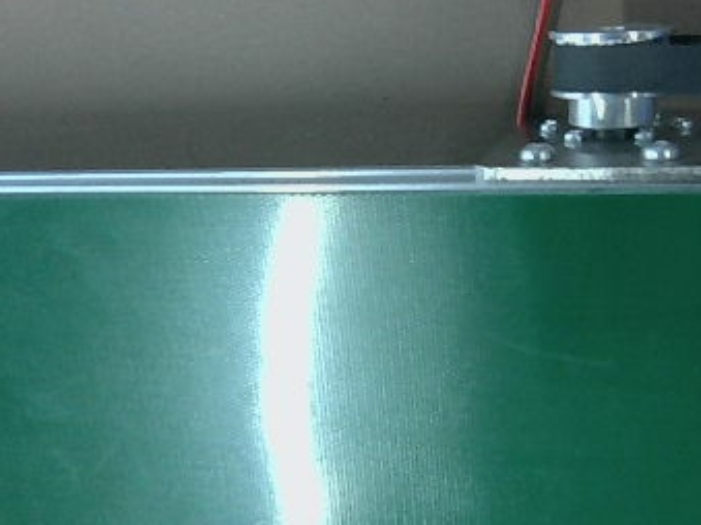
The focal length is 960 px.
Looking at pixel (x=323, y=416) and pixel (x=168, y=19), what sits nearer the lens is pixel (x=323, y=416).
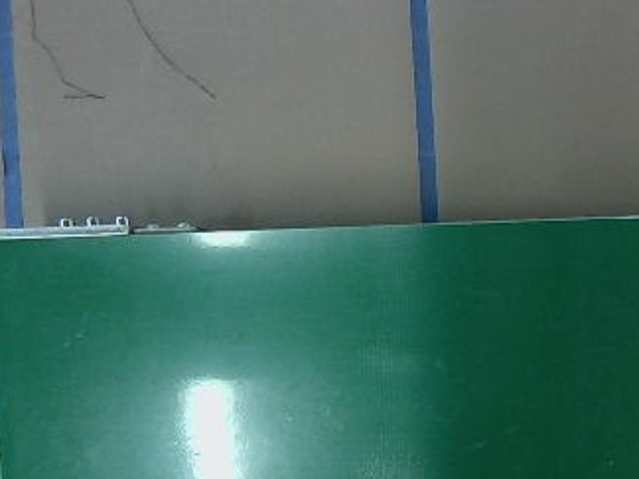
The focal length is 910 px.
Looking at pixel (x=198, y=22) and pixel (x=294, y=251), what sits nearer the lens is pixel (x=294, y=251).
